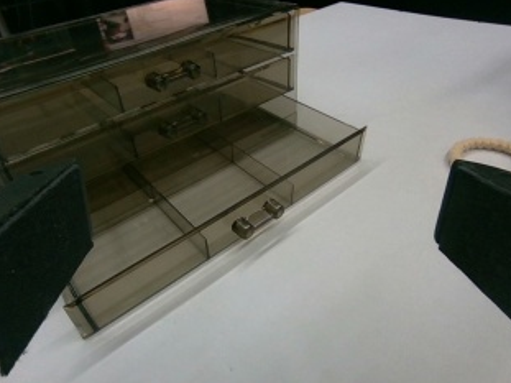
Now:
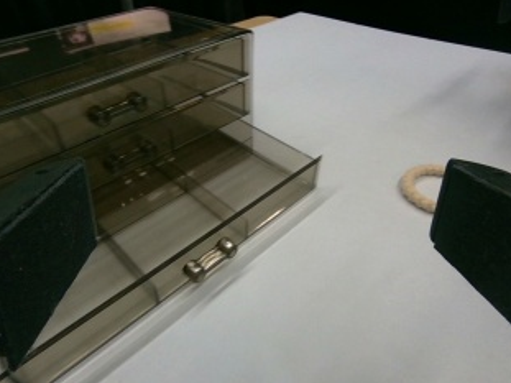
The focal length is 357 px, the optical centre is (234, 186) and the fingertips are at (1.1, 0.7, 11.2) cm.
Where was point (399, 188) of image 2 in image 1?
[447, 161]
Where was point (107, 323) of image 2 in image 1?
[162, 270]
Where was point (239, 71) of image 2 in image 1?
[284, 47]
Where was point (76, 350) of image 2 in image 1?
[135, 295]
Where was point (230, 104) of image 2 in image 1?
[274, 81]
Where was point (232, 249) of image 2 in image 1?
[279, 209]
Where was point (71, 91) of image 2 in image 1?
[132, 56]
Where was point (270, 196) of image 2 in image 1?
[315, 162]
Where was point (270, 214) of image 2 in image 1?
[315, 182]
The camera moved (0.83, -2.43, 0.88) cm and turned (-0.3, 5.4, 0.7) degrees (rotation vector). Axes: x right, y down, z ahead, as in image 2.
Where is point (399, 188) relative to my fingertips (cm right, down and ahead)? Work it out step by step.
In image 1: (447, 161)
Lens distortion: small
Corrected for the turn = (447, 161) rotated by (0.3, -5.4, -0.7) degrees = (403, 158)
Parallax in y = 158 − 188 = -30 px
Pixels from centre = 158 − 186 = -28 px
Depth = (focal length × move down − pixels from centre × move ahead) / parallax = (357 × (-2.43) − (-28) × 0.88) / (-30) = (-867.51 − (-24.64)) / (-30) = -842.87 / (-30) = 28.1 cm
Right of the camera = (x − centre x) × depth / focal length = (399 − 234) × 28.1 / 357 = 13.0 cm
Down from the camera = (y − centre y) × depth / focal length = (188 − 186) × 28.1 / 357 = 0.2 cm
From the fingertips = (right, down, depth) − fingertips = (13.0, 0.2, 28.1) − (1.1, 0.7, 11.2) = (11.9, -0.5, 16.9) cm
Between the fingers? no
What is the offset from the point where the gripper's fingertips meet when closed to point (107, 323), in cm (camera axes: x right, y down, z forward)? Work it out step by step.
In image 1: (162, 270)
Lens distortion: small
Corrected for the turn = (162, 270) rotated by (0.3, -5.4, -0.7) degrees = (127, 271)
Parallax in y = 271 − 323 = -52 px
Pixels from centre = 271 − 186 = 85 px
Depth = (focal length × move down − pixels from centre × move ahead) / parallax = (357 × (-2.43) − 85 × 0.88) / (-52) = (-867.51 − 74.8) / (-52) = -942.31 / (-52) = 18.1 cm
Right of the camera = (x − centre x) × depth / focal length = (107 − 234) × 18.1 / 357 = -6.4 cm
Down from the camera = (y − centre y) × depth / focal length = (323 − 186) × 18.1 / 357 = 6.9 cm
From the fingertips = (right, down, depth) − fingertips = (-6.4, 6.9, 18.1) − (1.1, 0.7, 11.2) = (-7.5, 6.2, 6.9) cm
Between the fingers? no
